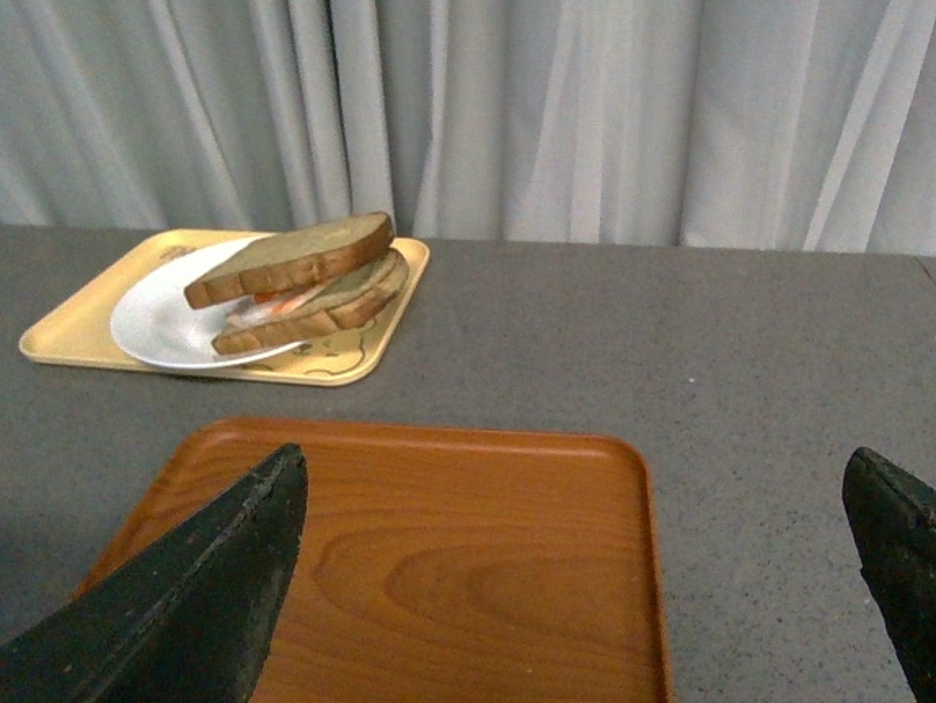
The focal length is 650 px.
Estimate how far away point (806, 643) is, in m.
0.325
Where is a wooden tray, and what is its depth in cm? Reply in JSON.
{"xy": [480, 565], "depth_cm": 36.1}
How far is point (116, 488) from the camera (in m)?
0.416
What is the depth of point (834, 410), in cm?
46.7
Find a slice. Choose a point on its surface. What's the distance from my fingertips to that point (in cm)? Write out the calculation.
Where the fingertips would meet: pixel (573, 465), depth ≈ 10.0 cm
Slice: pixel (364, 291), depth ≈ 47.4 cm
Ahead = object depth - fingertip depth = 47.4 - 10.0 = 37.4 cm
Right of the fingertips ≈ -12.3 cm
Down from the fingertips ≈ -4.3 cm
Total distance = sqrt(ahead^2 + right^2 + down^2) = sqrt(37.4^2 + (-12.3)^2 + (-4.3)^2) = 39.6 cm
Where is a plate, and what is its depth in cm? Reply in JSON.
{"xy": [154, 323], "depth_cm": 54.2}
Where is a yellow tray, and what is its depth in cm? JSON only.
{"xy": [70, 336], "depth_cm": 55.8}
